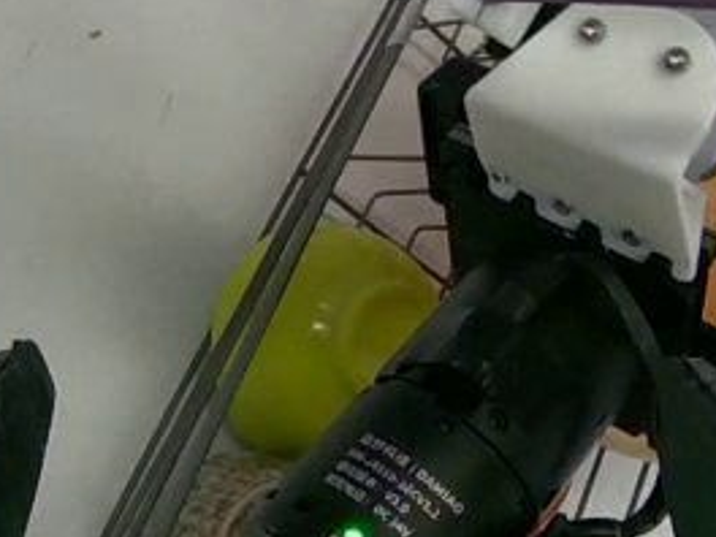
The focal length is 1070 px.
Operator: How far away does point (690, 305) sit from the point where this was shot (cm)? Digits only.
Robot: 26.6
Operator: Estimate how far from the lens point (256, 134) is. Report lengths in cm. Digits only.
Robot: 50.5
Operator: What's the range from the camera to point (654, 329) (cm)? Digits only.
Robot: 27.8
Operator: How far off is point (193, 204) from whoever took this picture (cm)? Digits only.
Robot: 48.6
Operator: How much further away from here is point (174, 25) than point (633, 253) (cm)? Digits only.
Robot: 22.4
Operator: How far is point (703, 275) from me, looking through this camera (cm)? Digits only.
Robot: 26.1
